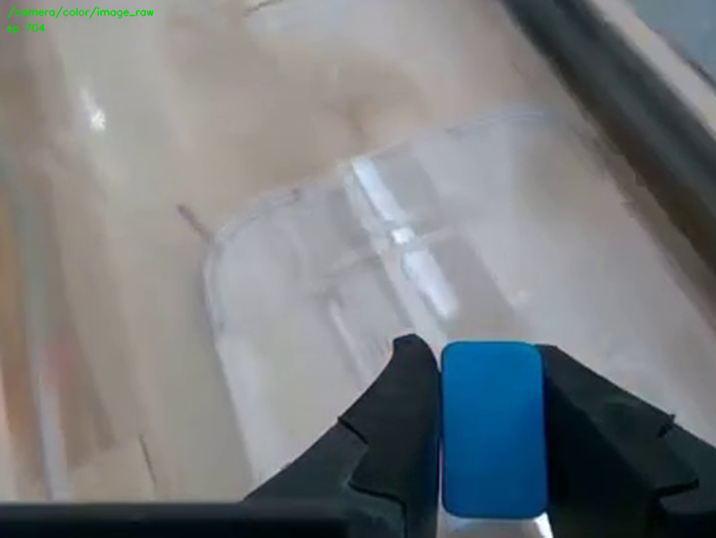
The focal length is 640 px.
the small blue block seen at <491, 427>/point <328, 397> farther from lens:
point <328, 397>
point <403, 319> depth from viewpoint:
20.9 centimeters
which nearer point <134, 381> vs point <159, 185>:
point <134, 381>
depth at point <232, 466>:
19.8 centimeters
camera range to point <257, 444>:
20.0 centimeters
